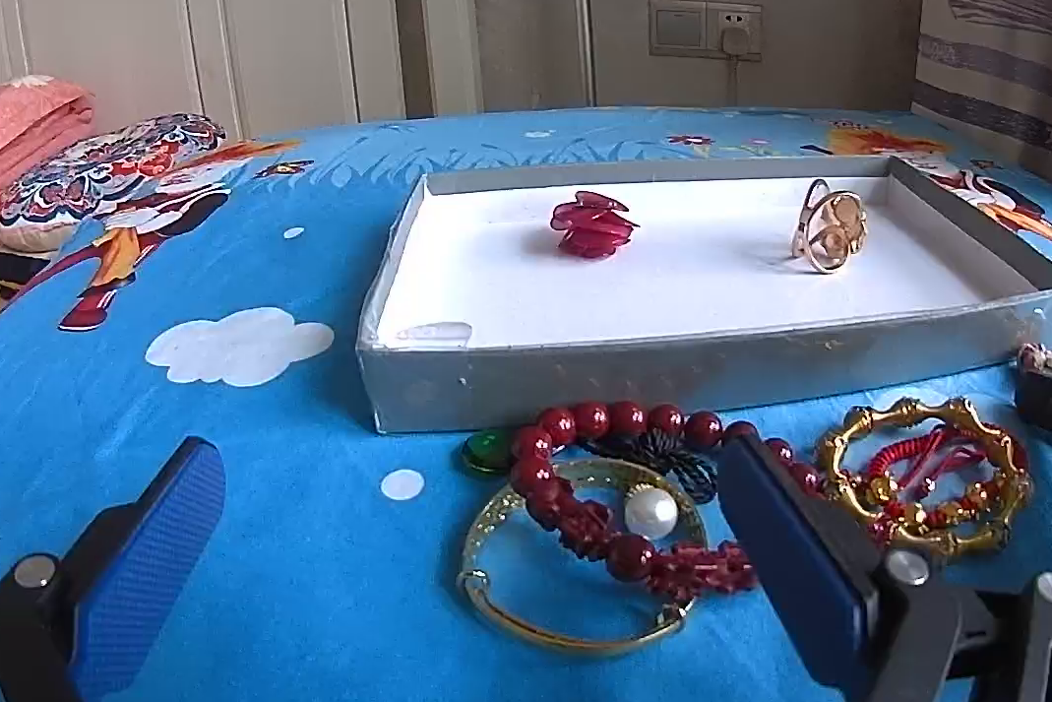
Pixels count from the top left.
**The red flower brooch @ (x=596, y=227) doesn't move. Which way, right or left, does the patterned pillow @ (x=60, y=192) need to travel in the image to reach it?**
right

**Is the width of the red flower brooch over 9cm? Yes or no?**
no

**Does the red flower brooch have to move farther from or closer to the camera to get to the patterned pillow @ (x=60, y=192)?**
farther

